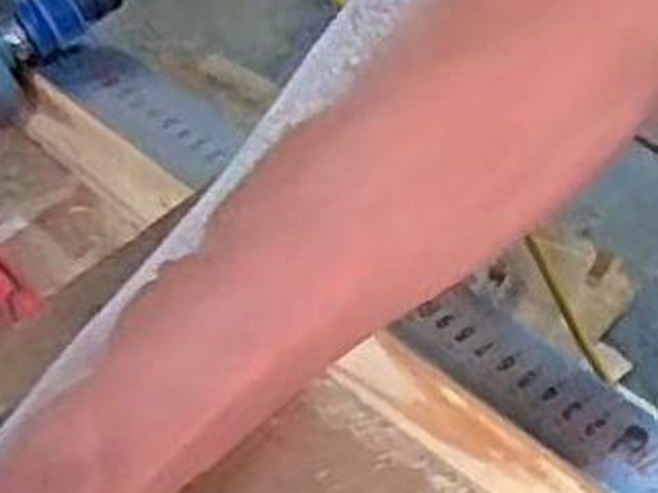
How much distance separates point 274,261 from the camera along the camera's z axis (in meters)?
0.328

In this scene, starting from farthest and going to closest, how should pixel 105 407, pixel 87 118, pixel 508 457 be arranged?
pixel 87 118 → pixel 508 457 → pixel 105 407

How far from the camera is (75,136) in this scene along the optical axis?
557 millimetres

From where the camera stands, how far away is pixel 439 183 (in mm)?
333

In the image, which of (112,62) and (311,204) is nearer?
(311,204)

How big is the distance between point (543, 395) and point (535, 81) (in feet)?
0.450

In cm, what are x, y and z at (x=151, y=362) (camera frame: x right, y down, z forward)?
(-4.6, 3.0, 32.2)

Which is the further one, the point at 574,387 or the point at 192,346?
the point at 574,387

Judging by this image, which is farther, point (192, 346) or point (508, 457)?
point (508, 457)

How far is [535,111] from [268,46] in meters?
1.793

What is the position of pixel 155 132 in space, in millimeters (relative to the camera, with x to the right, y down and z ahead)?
(-73, -48, 528)

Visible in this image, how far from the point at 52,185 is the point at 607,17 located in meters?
0.334

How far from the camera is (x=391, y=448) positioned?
0.471m

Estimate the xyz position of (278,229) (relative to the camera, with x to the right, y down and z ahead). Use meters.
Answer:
(-0.013, -0.005, 0.326)

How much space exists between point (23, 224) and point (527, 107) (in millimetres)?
310

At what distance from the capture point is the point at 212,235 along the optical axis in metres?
0.323

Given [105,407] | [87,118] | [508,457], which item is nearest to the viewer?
[105,407]

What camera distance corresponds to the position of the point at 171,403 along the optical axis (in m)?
0.325

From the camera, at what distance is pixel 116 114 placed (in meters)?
0.536

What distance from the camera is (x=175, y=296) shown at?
0.322 m

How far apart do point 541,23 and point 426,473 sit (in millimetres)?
205

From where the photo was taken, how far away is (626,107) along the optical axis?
0.338m

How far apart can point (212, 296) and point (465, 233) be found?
72 millimetres
